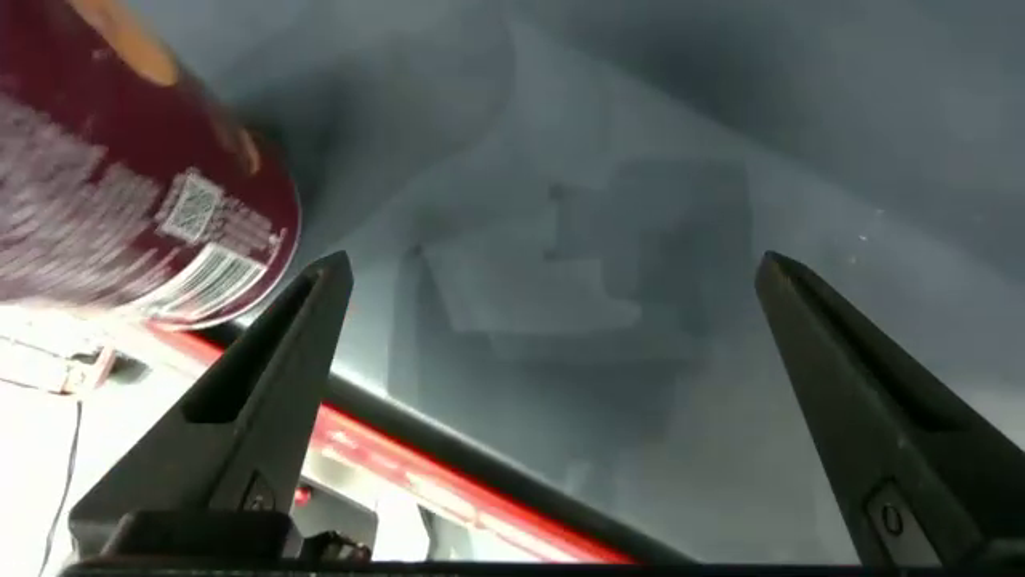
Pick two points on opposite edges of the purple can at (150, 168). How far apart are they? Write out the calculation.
Physical span ~ 6.1 cm
Opposite edges: (150, 34), (150, 314)
Span in the image = 314 - 34 = 280 px
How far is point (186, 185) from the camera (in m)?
0.105
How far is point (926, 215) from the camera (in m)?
0.189
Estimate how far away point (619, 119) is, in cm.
18.3
